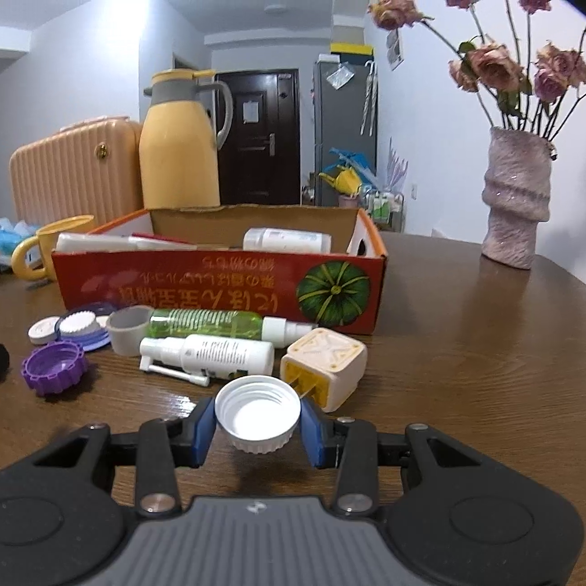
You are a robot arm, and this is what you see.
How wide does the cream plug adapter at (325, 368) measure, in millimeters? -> 51 mm
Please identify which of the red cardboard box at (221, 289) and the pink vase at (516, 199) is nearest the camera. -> the red cardboard box
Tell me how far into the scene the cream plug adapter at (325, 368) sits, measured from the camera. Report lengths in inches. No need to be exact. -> 7 in
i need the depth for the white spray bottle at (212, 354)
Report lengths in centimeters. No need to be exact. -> 22 cm
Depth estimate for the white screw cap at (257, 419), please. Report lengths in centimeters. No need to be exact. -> 14 cm
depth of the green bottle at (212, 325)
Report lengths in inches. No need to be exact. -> 10 in
